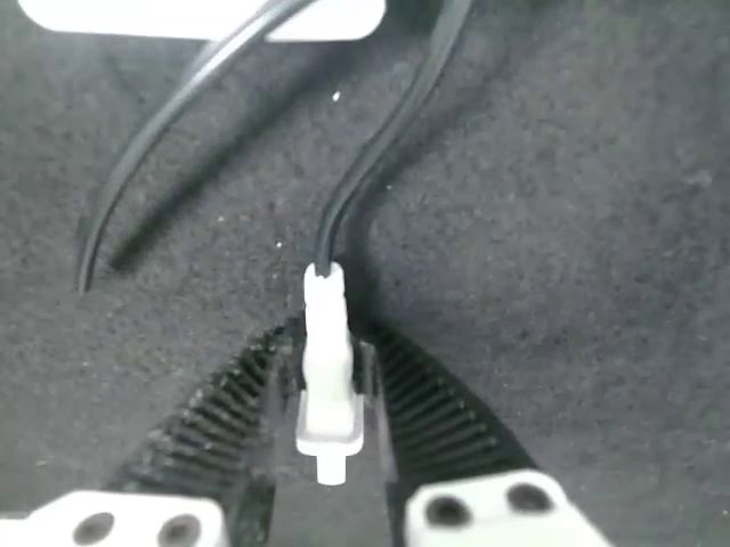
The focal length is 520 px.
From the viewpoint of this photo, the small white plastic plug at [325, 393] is twelve centimetres away.
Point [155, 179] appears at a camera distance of ten centimetres.
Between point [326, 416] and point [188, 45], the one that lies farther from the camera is point [326, 416].
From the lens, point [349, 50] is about nine centimetres away.
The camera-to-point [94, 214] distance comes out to ten centimetres.
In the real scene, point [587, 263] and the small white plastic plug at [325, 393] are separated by six centimetres, point to point.
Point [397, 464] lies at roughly nine centimetres from the camera.
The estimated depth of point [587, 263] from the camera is eleven centimetres.
